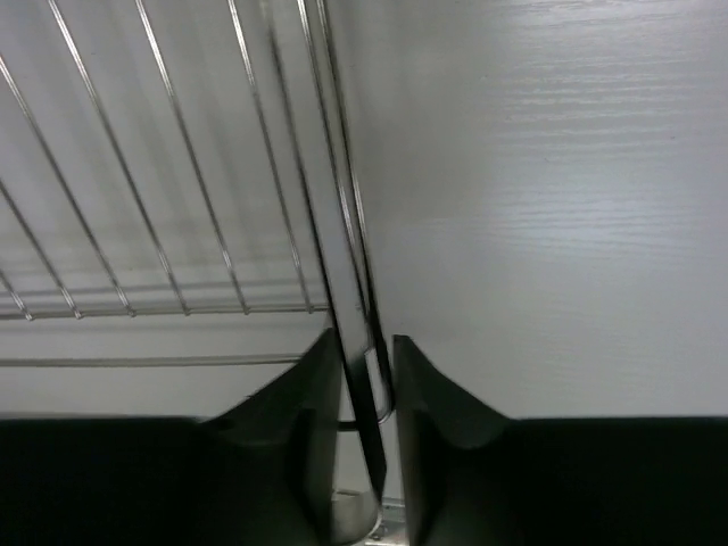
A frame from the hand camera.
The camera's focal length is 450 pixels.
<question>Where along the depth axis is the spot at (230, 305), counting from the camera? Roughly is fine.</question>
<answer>Somewhere near 22cm.</answer>
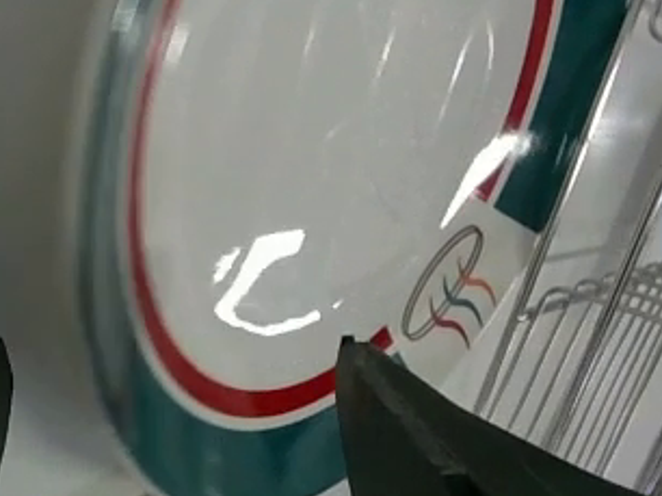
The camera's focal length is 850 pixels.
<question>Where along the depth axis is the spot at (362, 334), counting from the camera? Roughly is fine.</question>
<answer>Somewhere near 24cm.</answer>
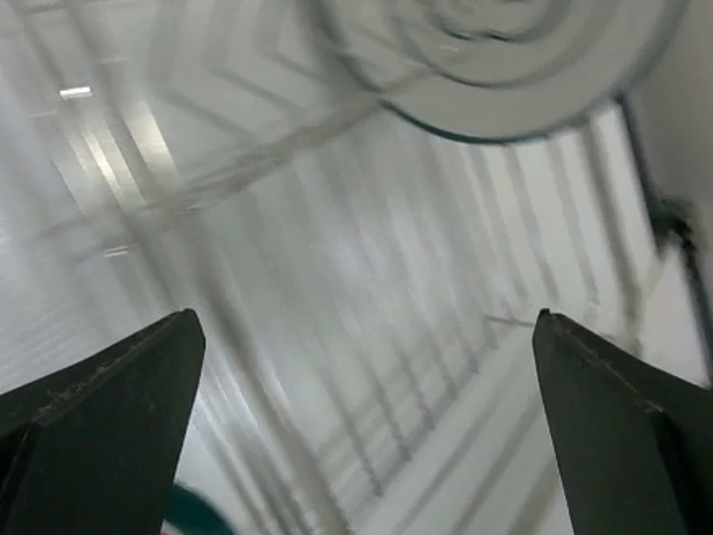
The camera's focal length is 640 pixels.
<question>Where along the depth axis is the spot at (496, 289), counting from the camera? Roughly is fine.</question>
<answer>Somewhere near 51cm.</answer>
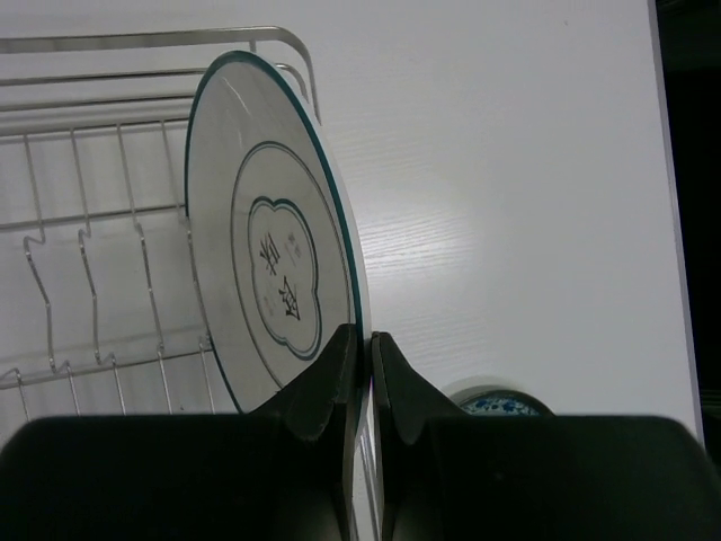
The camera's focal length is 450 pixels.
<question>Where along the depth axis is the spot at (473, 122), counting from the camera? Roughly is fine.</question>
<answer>Somewhere near 39cm.</answer>
